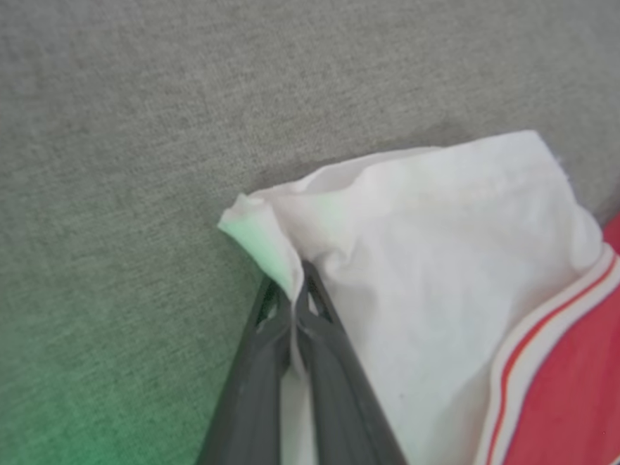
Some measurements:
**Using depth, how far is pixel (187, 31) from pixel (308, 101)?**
4.8 cm.

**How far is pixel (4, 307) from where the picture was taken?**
8.7 cm.

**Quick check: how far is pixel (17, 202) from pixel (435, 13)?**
18.1 cm.

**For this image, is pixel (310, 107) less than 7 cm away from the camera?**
No.

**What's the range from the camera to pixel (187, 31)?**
11.2 cm.

